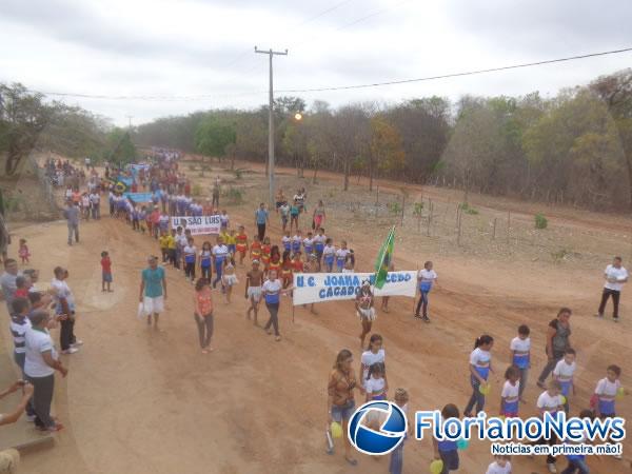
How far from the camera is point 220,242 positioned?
13.8 metres

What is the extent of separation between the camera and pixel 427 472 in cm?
643

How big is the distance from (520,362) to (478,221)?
17.4 meters

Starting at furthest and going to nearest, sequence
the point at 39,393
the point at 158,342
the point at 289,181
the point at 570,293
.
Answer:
the point at 289,181, the point at 570,293, the point at 158,342, the point at 39,393

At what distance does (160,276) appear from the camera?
10.1m

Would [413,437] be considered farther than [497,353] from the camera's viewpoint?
No

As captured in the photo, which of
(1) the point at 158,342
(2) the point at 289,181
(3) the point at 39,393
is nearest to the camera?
(3) the point at 39,393

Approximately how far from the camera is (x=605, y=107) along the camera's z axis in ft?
93.4

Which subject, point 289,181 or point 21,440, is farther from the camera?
point 289,181

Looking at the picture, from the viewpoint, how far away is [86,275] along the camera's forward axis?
14.6m

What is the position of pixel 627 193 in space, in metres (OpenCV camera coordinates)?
(18.92, -2.66, 29.27)

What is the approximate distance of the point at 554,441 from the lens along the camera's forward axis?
6836mm

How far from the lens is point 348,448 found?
6.58m

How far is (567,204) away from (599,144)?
5367 millimetres

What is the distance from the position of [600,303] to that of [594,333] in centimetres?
141

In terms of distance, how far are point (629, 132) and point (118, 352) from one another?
30.4 meters

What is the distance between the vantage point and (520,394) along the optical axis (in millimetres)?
8195

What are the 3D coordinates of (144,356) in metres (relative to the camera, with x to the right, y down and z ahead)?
(-3.33, 2.33, 9.37)

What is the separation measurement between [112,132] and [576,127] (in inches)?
2496

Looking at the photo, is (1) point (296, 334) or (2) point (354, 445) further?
(1) point (296, 334)

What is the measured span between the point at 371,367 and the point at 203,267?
765 cm

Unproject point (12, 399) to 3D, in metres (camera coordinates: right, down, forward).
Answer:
(-4.62, 2.47, 7.31)

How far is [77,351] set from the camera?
9.38 metres
